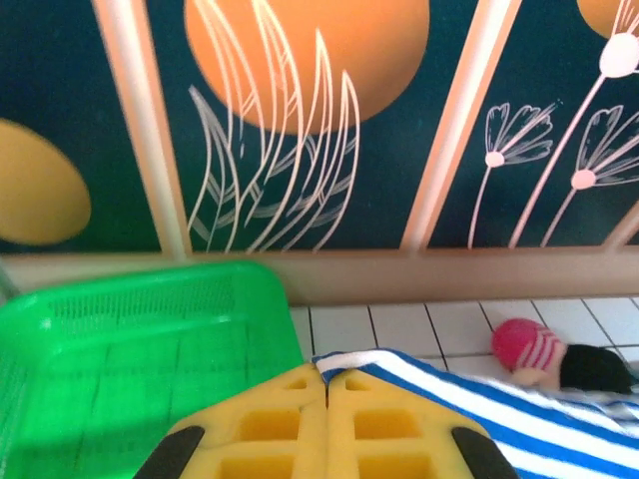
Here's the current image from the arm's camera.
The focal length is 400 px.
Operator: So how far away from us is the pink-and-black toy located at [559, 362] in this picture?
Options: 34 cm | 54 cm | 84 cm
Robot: 54 cm
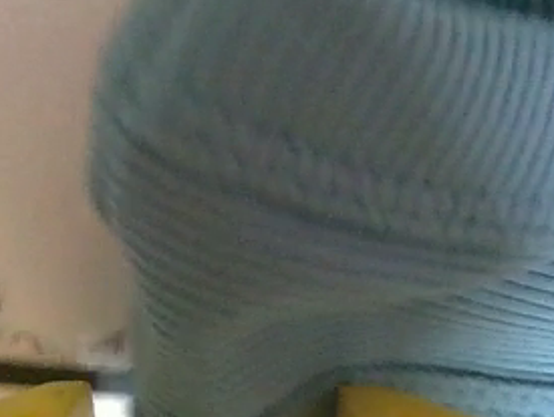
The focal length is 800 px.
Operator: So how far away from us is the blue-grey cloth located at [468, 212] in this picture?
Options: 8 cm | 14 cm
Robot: 8 cm
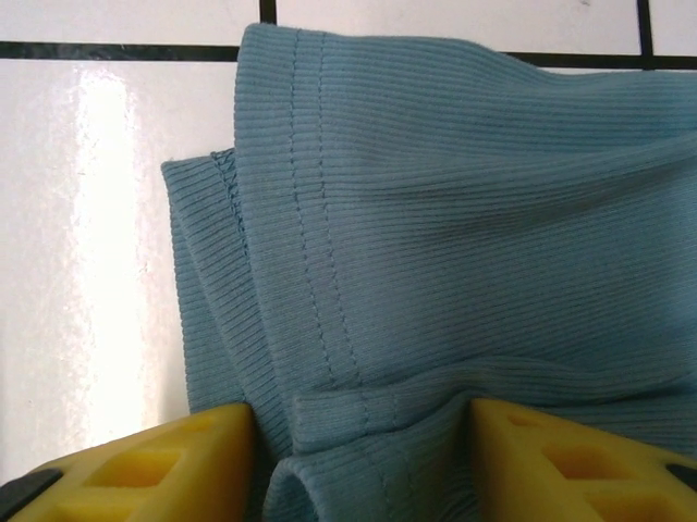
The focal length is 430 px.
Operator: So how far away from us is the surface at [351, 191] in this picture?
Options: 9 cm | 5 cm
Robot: 9 cm
